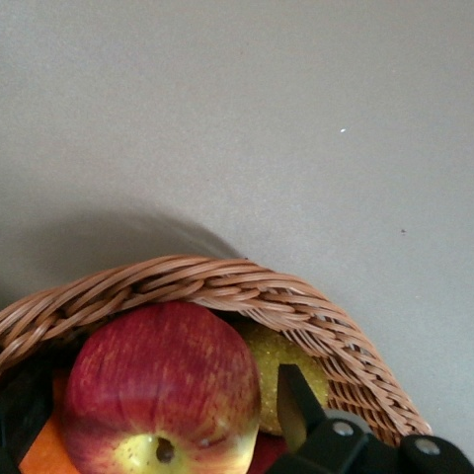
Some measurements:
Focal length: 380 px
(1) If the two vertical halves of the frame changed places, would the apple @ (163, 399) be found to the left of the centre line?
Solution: No.
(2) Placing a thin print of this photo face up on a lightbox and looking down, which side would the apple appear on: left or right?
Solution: Left.
